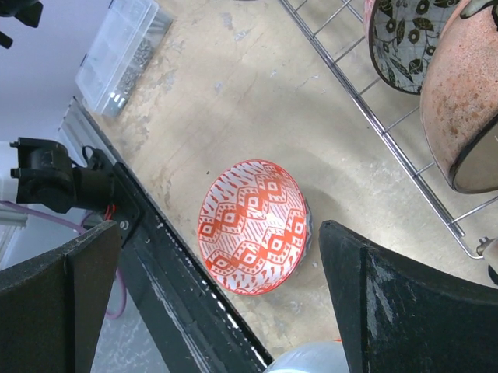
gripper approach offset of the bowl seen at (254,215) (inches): 5
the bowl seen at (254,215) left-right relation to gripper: right
